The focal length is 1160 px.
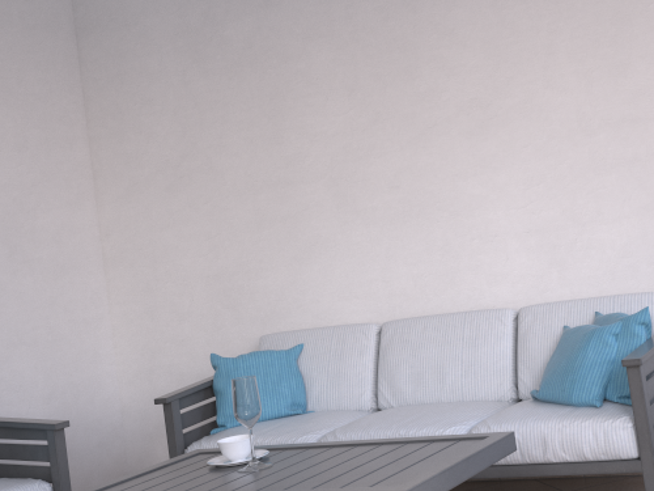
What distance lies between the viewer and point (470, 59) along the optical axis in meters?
5.10

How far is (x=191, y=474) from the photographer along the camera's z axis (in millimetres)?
3850

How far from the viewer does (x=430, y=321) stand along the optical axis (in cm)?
508

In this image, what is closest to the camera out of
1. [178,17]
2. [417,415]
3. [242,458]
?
[242,458]

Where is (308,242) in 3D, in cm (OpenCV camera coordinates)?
(-9, -1, 564)

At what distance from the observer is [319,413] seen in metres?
5.19

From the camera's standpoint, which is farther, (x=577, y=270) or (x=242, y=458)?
(x=577, y=270)

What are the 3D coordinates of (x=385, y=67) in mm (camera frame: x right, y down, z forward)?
(268, -825, 5340)

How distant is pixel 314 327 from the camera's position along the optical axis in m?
5.46

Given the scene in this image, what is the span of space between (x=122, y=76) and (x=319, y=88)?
4.06ft

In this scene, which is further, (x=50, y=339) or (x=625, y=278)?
(x=50, y=339)

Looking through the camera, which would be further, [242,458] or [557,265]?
[557,265]

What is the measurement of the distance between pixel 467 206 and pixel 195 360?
1.74 m

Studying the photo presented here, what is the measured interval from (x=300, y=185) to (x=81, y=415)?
1.65 m

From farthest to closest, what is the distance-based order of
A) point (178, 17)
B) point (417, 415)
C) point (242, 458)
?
point (178, 17)
point (417, 415)
point (242, 458)

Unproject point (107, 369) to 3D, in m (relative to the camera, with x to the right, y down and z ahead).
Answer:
(-1.14, 0.64, 6.29)

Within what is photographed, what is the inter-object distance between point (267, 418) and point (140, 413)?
130cm

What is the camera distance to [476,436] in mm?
3655

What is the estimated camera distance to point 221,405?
522 centimetres

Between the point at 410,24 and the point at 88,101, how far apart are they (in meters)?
1.99

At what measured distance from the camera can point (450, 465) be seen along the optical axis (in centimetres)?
328

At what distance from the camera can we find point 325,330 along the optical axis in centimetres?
539

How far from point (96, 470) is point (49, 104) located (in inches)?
74.4
